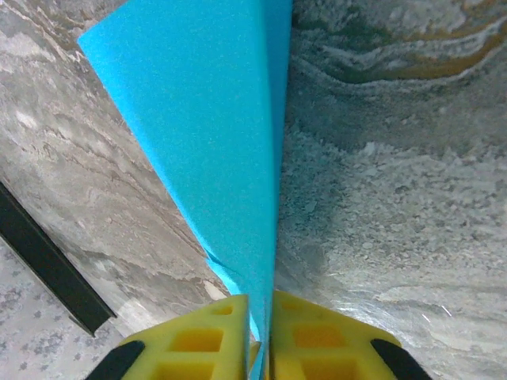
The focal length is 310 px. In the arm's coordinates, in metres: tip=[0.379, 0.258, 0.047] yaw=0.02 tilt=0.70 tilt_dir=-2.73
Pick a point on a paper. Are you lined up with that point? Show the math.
Paper: pixel (214, 134)
Spot straight below the gripper: (306, 247)
Offset right in the picture ≈ -0.032 m
Offset up in the picture ≈ 0.038 m
Picture right, in the arm's axes = (cos(yaw), sin(yaw)) = (cos(0.02), sin(0.02)) = (1.000, 0.020)
Picture up, in the arm's axes = (-sin(yaw), cos(yaw)) = (-0.020, 1.000)
Move = offset right × picture right + offset up × picture up = -0.032 × (1.000, 0.020) + 0.038 × (-0.020, 1.000) = (-0.033, 0.037) m
New position = tip + move = (0.379, 0.258) + (-0.033, 0.037) = (0.346, 0.295) m
Distance to move = √((-0.033)² + 0.037²) = 0.050 m
Lined up (within 0.02 m)? 0.050 ≥ 0.02, so no
